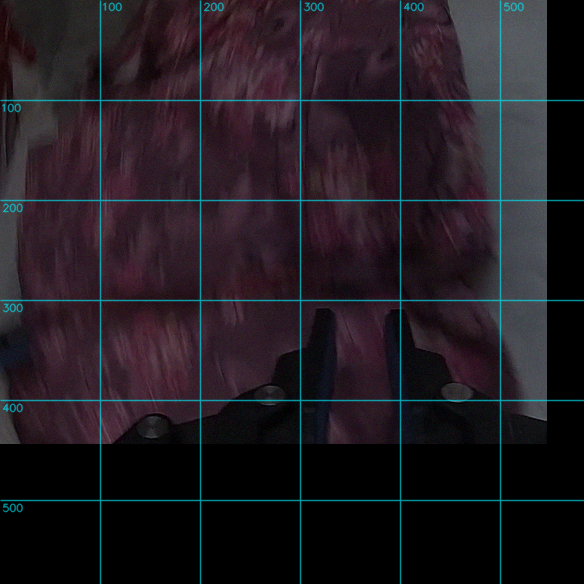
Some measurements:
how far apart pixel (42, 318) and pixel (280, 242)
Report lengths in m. 0.257 m
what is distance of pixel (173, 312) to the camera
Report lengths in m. 0.205 m
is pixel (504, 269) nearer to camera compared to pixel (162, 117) yes
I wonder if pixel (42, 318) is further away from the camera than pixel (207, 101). yes
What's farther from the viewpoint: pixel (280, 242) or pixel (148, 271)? pixel (148, 271)
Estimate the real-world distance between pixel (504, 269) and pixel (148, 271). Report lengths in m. 0.184 m
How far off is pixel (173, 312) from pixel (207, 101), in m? 0.123 m
